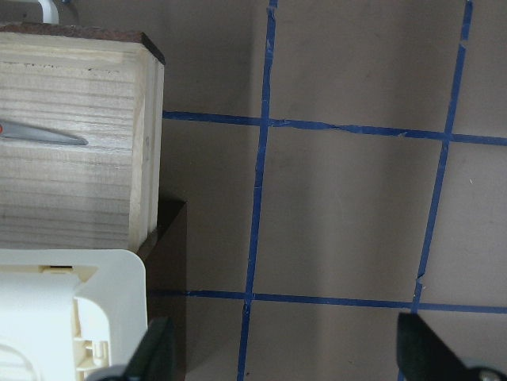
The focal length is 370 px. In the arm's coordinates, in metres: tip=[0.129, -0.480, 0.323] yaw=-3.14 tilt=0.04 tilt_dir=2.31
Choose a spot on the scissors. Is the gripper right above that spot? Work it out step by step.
Scissors: at (11, 130)
Going straight down, the gripper lands at: (257, 198)
Gap right in the picture ≈ -0.232 m
Gap up in the picture ≈ 0.091 m
Picture right, in the arm's axes = (cos(yaw), sin(yaw)) = (cos(-3.14), sin(-3.14)) = (-1.000, -0.002)
Picture up, in the arm's axes = (-sin(yaw), cos(yaw)) = (0.002, -1.000)
Move = gap right × picture right + gap up × picture up = -0.232 × (-1.000, -0.002) + 0.091 × (0.002, -1.000) = (0.232, -0.091) m
New position = tip + move = (0.129, -0.480) + (0.232, -0.091) = (0.361, -0.571) m
Distance to move = √(0.232² + (-0.091)²) = 0.249 m
Lined up (within 0.02 m)? 0.249 ≥ 0.02, so no
